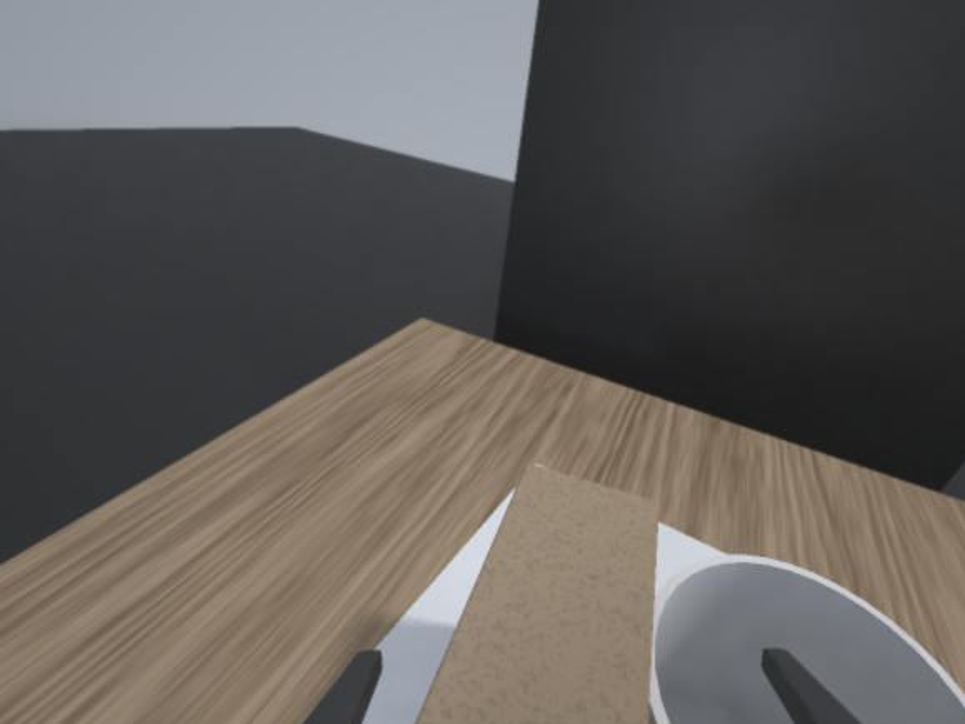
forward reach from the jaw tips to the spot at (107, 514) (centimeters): 11.4
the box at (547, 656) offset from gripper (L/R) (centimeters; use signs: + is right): -0.7
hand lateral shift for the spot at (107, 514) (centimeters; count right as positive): -21.3
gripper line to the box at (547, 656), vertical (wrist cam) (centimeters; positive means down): -0.9
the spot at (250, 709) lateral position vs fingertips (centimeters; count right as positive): -11.2
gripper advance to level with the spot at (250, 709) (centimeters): 4.5
